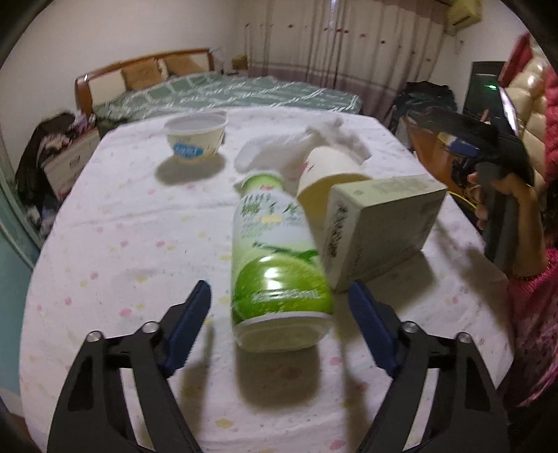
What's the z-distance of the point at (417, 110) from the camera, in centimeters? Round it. 158 centimeters
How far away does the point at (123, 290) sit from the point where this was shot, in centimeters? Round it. 13 centimeters
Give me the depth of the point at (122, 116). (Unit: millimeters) 1085 millimeters
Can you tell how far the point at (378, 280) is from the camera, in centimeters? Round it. 16 centimeters
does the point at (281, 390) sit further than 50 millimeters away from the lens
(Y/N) Y
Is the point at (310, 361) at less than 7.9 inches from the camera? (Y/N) Y
